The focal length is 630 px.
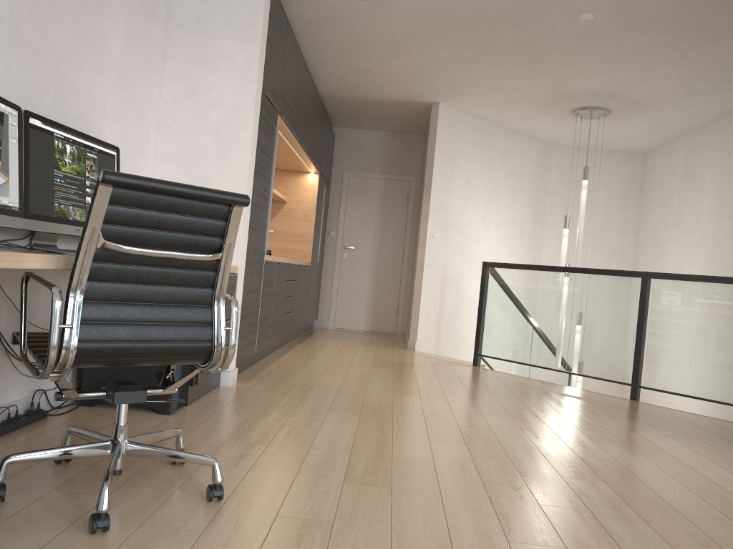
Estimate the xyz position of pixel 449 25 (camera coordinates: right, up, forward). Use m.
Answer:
(0.63, 1.87, 4.77)

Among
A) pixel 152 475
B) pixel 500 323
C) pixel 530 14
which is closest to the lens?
pixel 152 475

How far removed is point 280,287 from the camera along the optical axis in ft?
17.9

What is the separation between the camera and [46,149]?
256 cm

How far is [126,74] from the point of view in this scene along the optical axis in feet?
11.4

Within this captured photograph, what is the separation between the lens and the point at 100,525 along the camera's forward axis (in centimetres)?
172

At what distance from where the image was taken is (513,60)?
212 inches

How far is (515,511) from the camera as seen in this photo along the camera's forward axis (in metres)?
2.22

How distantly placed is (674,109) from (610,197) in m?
2.16

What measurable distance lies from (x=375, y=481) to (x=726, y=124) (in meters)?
5.73

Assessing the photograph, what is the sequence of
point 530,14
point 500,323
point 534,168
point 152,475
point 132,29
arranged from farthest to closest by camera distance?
point 534,168
point 500,323
point 530,14
point 132,29
point 152,475

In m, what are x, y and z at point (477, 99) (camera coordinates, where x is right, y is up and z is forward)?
(1.16, 1.83, 6.62)

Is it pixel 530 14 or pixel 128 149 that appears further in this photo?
pixel 530 14

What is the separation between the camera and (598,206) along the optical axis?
836cm

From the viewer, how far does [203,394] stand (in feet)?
11.8

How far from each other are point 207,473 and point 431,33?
3.87 m

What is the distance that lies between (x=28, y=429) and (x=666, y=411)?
13.3 ft

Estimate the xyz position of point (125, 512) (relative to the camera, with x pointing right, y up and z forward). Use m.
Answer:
(-0.72, -0.71, 1.89)

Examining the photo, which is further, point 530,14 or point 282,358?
point 282,358

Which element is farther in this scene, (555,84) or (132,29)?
(555,84)

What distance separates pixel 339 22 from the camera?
4.91 meters

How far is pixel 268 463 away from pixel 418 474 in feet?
1.96

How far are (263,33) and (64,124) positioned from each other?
1.56 metres
